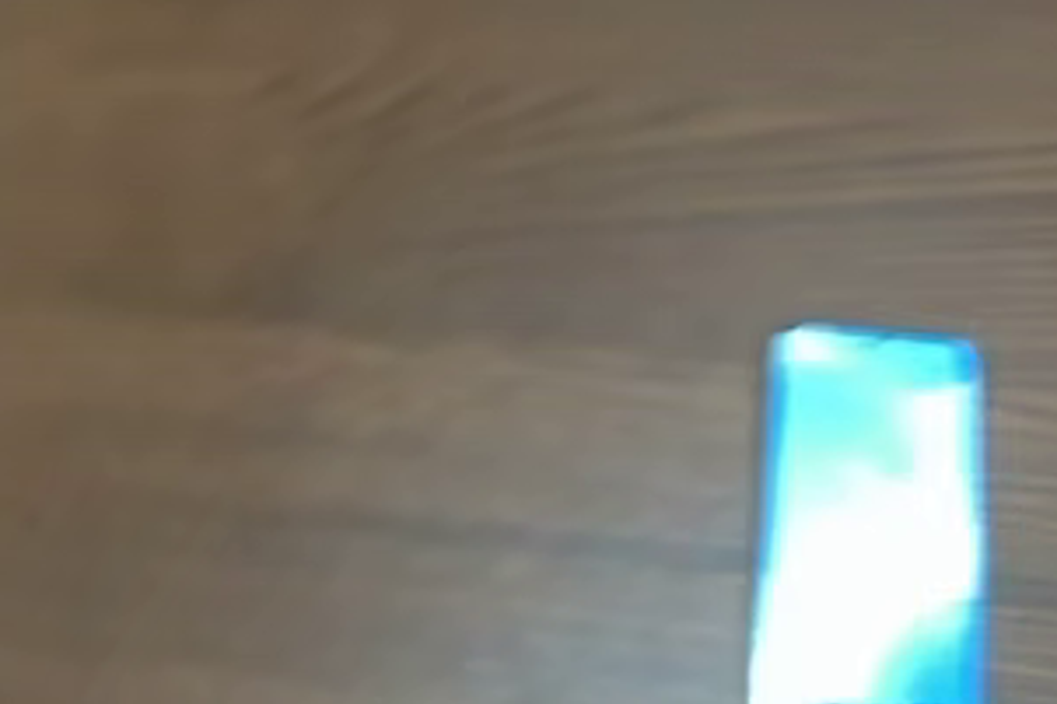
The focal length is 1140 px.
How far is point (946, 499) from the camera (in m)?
0.413
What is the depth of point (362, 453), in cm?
43.6
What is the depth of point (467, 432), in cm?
43.7
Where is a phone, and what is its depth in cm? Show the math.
Position in the image: (866, 677)
Opposite edges: (765, 541), (989, 549)
Apparent span = √((989 − 765)² + (549 − 541)²) = 224 px
True span ≈ 8.1 cm
Distance from the camera = focal length × true span / apparent span = 1140 × 8.1 / 224 = 41.2 cm
